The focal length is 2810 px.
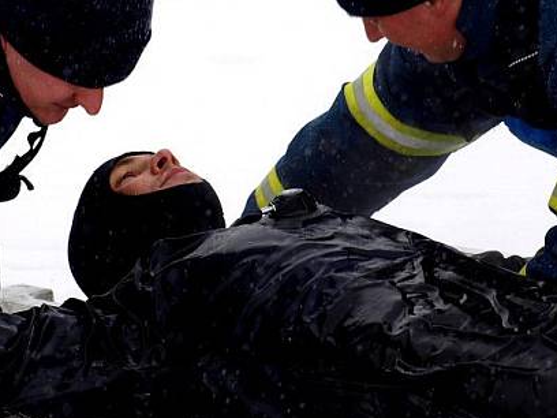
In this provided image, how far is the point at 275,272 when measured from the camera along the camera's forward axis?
212 inches

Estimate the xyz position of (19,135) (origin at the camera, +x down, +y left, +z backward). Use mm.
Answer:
(-443, 1571, -17054)

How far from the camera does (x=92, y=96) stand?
551cm

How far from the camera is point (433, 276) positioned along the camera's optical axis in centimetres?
531

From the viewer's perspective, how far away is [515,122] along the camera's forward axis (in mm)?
6754

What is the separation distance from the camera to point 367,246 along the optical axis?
5.60 metres

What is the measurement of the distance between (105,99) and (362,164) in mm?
10328

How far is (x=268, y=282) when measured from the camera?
536 cm

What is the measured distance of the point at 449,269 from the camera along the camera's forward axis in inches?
212

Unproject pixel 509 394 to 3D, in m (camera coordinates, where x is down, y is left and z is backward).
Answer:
(0.31, -0.39, -4.70)

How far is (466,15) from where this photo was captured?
6.11 metres

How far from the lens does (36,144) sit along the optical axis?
6.07 m

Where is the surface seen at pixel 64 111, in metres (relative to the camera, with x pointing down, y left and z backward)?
(-0.19, 0.43, -5.61)
